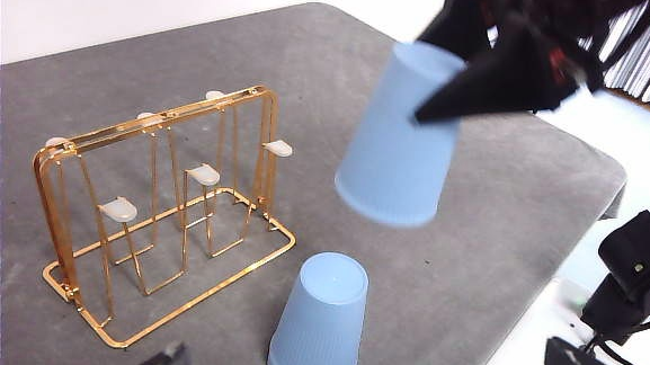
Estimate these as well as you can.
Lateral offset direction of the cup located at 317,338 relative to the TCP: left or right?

To bring the tool in line with the cup located at 317,338, nudge it left.

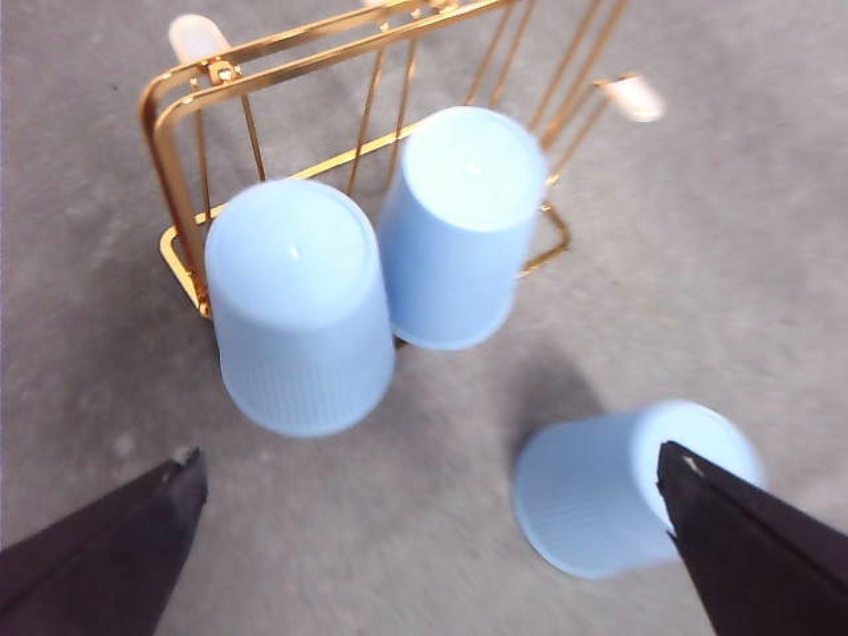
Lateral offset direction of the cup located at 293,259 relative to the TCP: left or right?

To bring the tool in line with the cup located at 293,259, nudge it left.

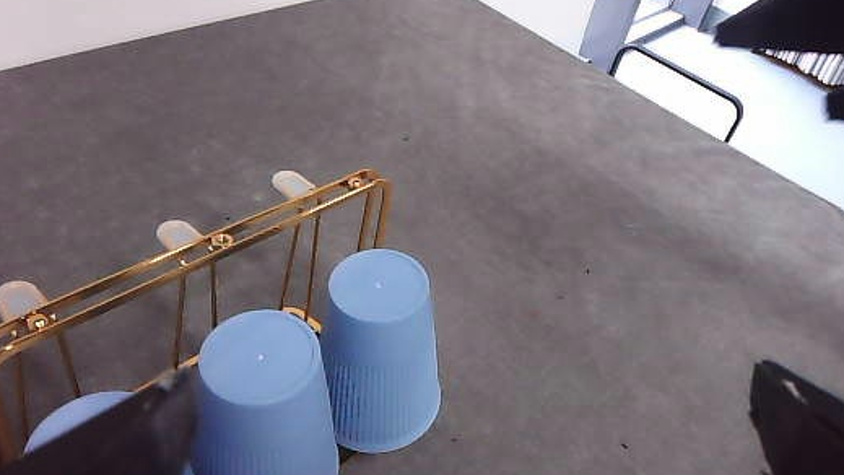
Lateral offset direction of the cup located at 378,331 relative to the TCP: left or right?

To bring the tool in line with the cup located at 378,331, nudge it left.

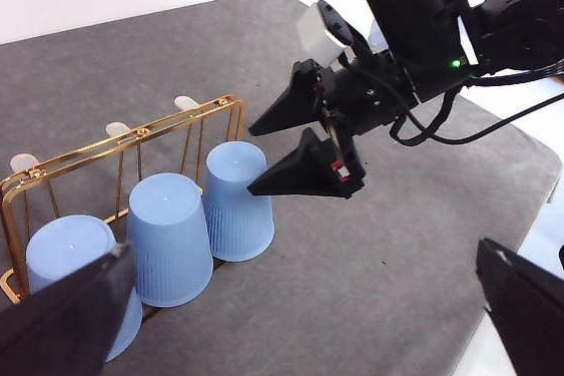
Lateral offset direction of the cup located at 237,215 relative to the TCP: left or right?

To bring the tool in line with the cup located at 237,215, nudge it left.

